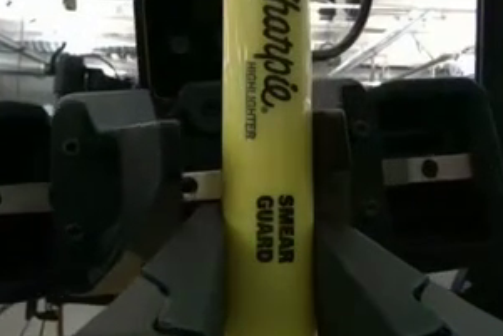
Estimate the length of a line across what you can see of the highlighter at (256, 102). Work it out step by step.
Real span ≈ 1.7 cm
Edges: (223, 103), (312, 102)
Span in pixels = √((312 - 223)² + (103 - 102)²) = 89 px
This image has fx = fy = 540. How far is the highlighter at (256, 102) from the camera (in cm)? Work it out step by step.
Depth = focal length · real span / span in pixels = 540 · 1.7 / 89 = 10.3 cm
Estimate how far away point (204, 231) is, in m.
0.095
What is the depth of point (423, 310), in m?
0.068
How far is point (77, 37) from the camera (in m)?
5.037
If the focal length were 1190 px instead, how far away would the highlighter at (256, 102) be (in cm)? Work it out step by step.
Depth = focal length · real span / span in pixels = 1190 · 1.7 / 89 = 22.7 cm
